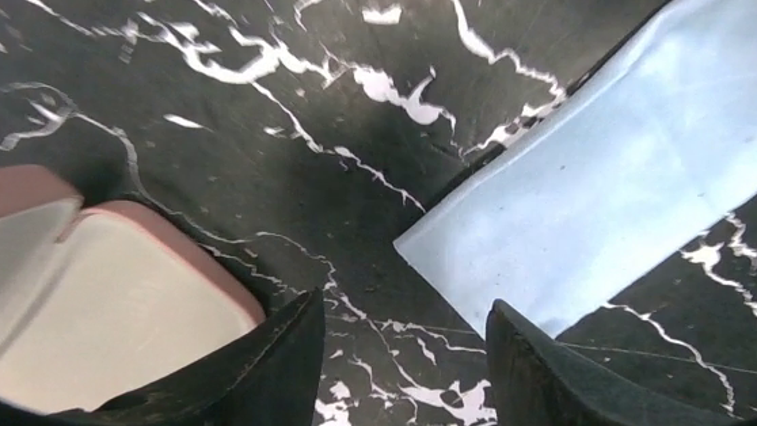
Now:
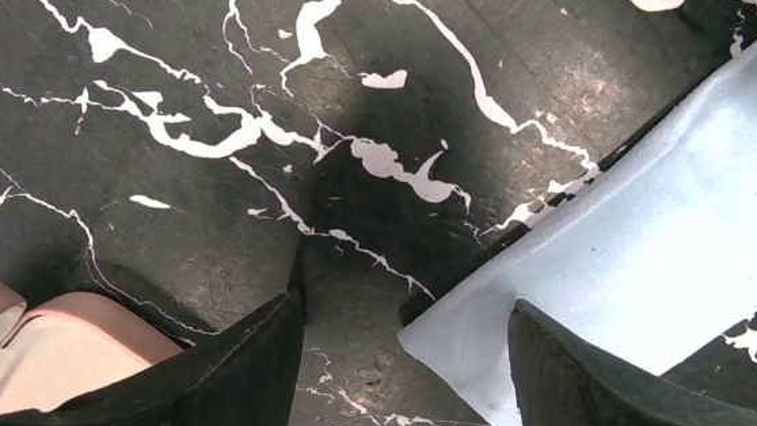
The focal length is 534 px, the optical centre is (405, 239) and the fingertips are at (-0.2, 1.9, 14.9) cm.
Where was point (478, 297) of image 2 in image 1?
[463, 209]
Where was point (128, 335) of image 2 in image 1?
[163, 236]
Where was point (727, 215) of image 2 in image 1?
[678, 137]
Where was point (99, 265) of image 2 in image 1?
[141, 177]
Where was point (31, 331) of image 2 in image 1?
[84, 230]
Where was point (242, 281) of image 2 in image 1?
[259, 194]
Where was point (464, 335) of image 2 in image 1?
[451, 246]
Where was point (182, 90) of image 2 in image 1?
[214, 24]
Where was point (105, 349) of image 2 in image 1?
[146, 249]
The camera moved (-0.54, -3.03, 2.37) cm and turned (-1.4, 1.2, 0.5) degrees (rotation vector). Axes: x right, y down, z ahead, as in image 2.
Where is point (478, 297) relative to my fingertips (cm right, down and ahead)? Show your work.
Match in image 1: (463, 209)
Lens distortion: small
Corrected for the turn = (463, 209) rotated by (1.4, -1.2, -0.5) degrees = (451, 196)
Disparity in y = 196 - 297 = -101 px
Pixels from centre = 196 - 239 = -43 px
Depth = (focal length · move down - pixels from centre · move ahead) / disparity = (534 · (-3.03) - (-43) · 2.37) / (-101) = (-1618.02 - (-101.91)) / (-101) = -1516.11 / (-101) = 15.0 cm
Right of the camera = (x - centre x) · depth / focal length = (478 - 405) · 15.0 / 534 = 2.1 cm
Down from the camera = (y - centre y) · depth / focal length = (297 - 239) · 15.0 / 534 = 1.6 cm
From the fingertips = (right, down, depth) - fingertips = (2.1, 1.6, 15.0) - (-0.2, 1.9, 14.9) = (2.3, -0.3, 0.1) cm
Between the fingers? maybe
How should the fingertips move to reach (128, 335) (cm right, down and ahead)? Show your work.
Match in image 1: (163, 236)
Lens distortion: small
Corrected for the turn = (163, 236) rotated by (1.4, -1.2, -0.5) degrees = (149, 225)
Disparity in y = 225 - 335 = -110 px
Pixels from centre = 225 - 239 = -14 px
Depth = (focal length · move down - pixels from centre · move ahead) / disparity = (534 · (-3.03) - (-14) · 2.37) / (-110) = (-1618.02 - (-33.18)) / (-110) = -1584.84 / (-110) = 14.4 cm
Right of the camera = (x - centre x) · depth / focal length = (128 - 405) · 14.4 / 534 = -7.5 cm
Down from the camera = (y - centre y) · depth / focal length = (335 - 239) · 14.4 / 534 = 2.6 cm
From the fingertips = (right, down, depth) - fingertips = (-7.5, 2.6, 14.4) - (-0.2, 1.9, 14.9) = (-7.3, 0.7, -0.5) cm
Between the fingers? no
